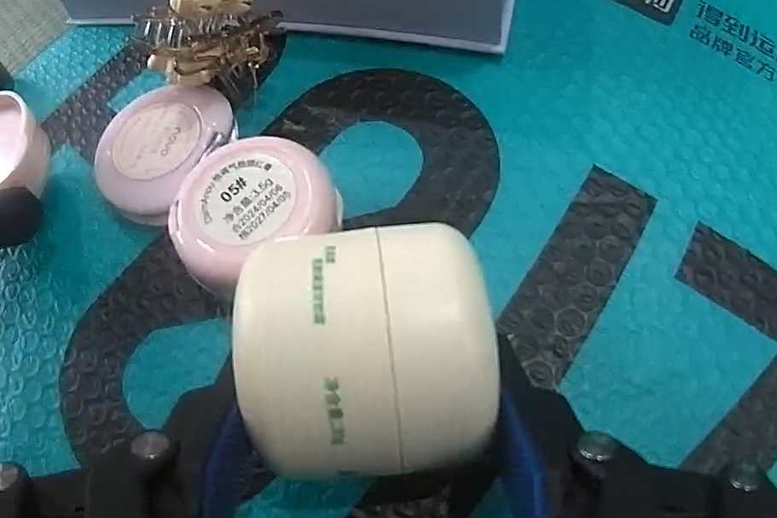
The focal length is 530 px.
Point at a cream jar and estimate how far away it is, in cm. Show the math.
Pixel: (368, 351)
Endpoints: (233, 367), (496, 339)
Span in pixels = sqrt((496 - 233)^2 + (367 - 339)^2) = 264 px
Physical span ≈ 4.8 cm
Distance from the camera = focal length * physical span / span in pixels = 530 * 4.8 / 264 = 9.6 cm
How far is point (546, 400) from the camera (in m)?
0.090
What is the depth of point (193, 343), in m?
0.142
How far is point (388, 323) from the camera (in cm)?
9.0
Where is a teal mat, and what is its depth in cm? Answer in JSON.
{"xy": [760, 95], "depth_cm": 16.5}
